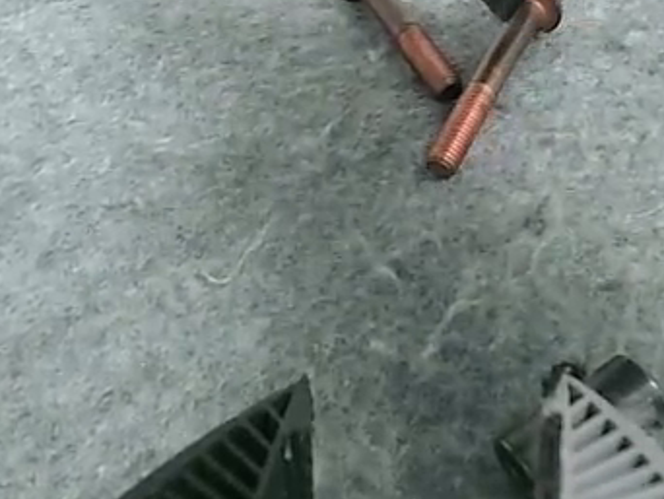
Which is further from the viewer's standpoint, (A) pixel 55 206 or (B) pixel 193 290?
(A) pixel 55 206

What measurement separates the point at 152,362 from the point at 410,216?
0.261 ft

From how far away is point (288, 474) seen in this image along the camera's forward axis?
0.13 meters

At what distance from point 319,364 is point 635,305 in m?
0.08

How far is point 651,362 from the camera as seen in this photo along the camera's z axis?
198 millimetres

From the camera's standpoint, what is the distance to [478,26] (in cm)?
28.5

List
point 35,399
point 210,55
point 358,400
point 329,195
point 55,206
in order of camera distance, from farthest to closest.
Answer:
1. point 210,55
2. point 55,206
3. point 329,195
4. point 35,399
5. point 358,400

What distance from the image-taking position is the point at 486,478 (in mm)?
189

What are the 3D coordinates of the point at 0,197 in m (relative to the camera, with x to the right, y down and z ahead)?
(-0.106, -0.017, 0.286)

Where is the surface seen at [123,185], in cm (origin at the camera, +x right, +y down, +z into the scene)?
(-6.5, -2.0, 27.6)

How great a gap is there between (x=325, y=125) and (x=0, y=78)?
0.438 feet

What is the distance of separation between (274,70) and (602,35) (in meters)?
0.11

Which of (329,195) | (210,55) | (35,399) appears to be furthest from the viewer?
(210,55)

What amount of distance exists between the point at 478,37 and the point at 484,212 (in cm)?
7.4

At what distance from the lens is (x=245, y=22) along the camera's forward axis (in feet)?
1.03

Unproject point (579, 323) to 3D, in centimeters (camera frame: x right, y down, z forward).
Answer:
(5.9, 1.8, 20.8)

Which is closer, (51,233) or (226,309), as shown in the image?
(226,309)

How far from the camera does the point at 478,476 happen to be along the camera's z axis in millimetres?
190

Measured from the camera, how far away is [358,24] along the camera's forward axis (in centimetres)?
30.0

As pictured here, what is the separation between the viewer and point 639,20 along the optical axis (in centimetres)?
26.9

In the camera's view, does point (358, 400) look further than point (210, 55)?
No

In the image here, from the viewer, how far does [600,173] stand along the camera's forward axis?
0.771 ft

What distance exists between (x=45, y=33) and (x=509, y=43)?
0.601 feet
